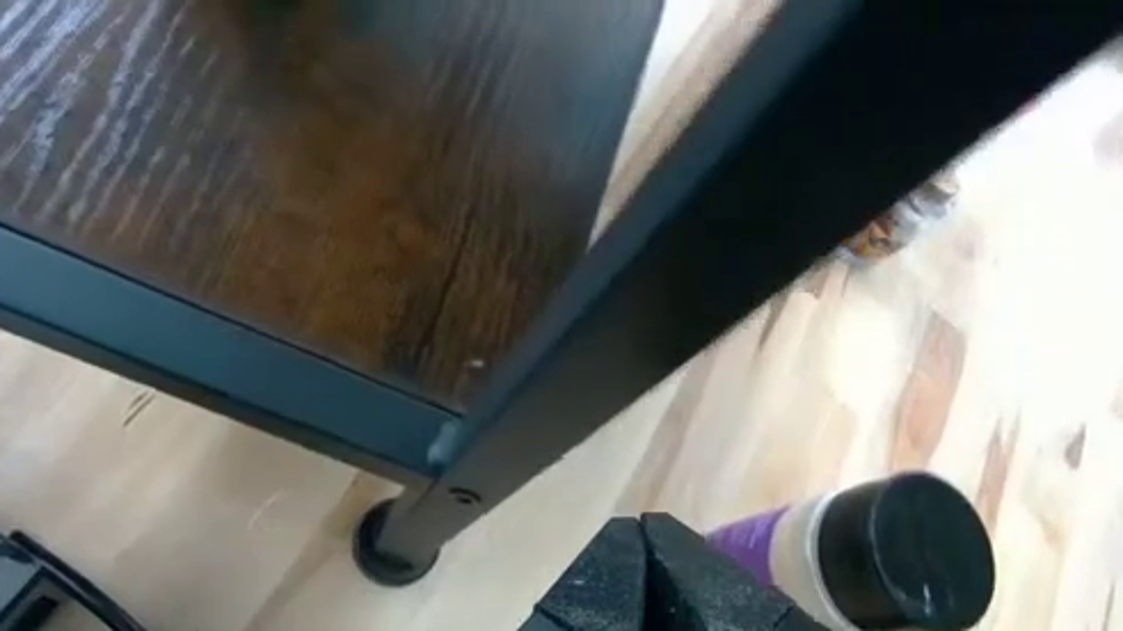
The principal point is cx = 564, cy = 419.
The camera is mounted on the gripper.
**Question:** Write the position of the dark lid relative to the camera as x, y, z, in mm, using the axes x right, y down, z forward.
**Answer:** [89, 37, 192]

